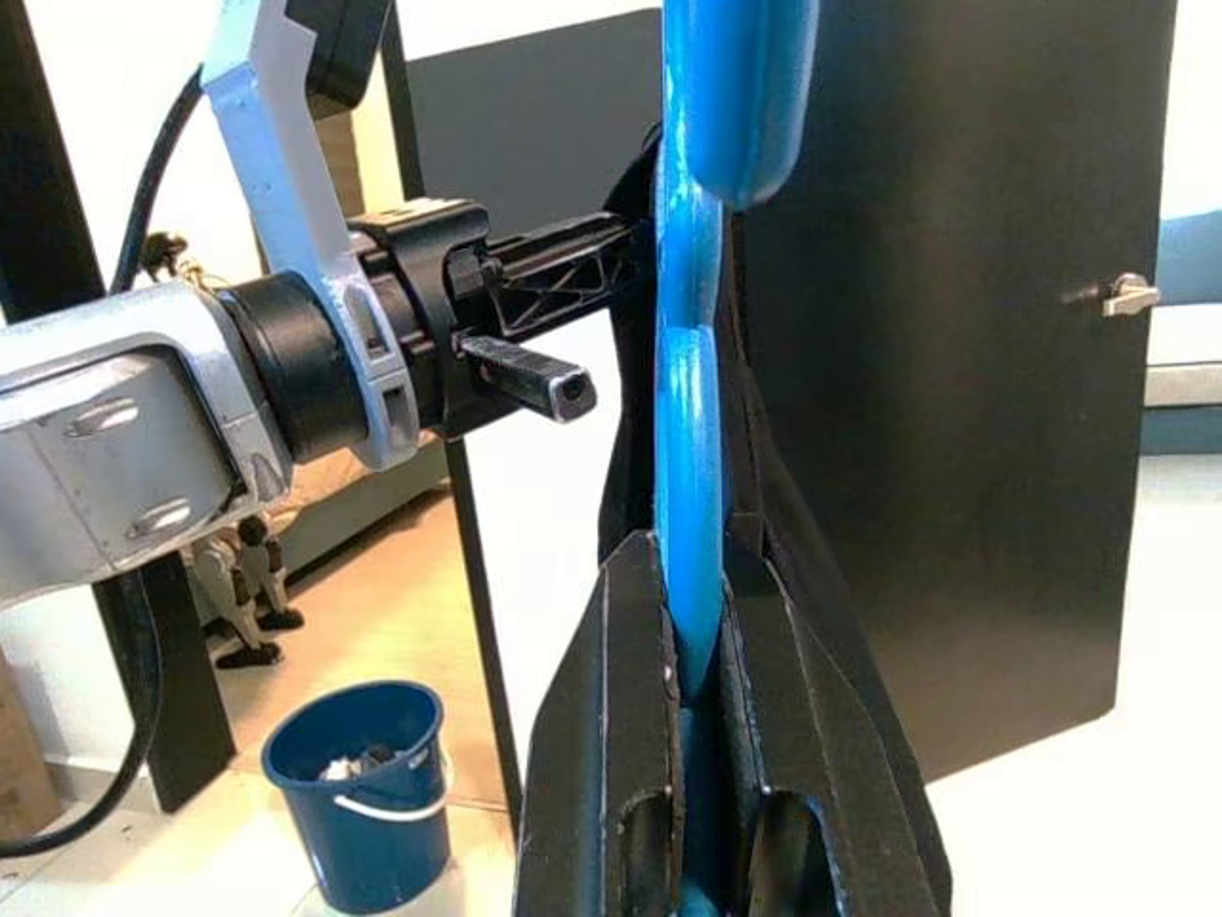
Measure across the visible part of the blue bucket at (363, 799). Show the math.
Real span ≈ 21.0 cm
Opposite edges: (297, 830), (441, 763)
Span in the image = √((441 − 297)² + (830 − 763)²) = 159 px
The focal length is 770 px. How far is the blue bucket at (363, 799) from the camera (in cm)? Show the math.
Depth = focal length × real span ÷ span in the image = 770 × 21.0 ÷ 159 = 101.7 cm
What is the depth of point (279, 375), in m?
0.186
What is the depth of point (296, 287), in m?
0.200
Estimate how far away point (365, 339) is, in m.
0.195
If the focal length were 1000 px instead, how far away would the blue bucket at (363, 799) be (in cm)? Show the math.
Depth = focal length × real span ÷ span in the image = 1000 × 21.0 ÷ 159 = 132.1 cm
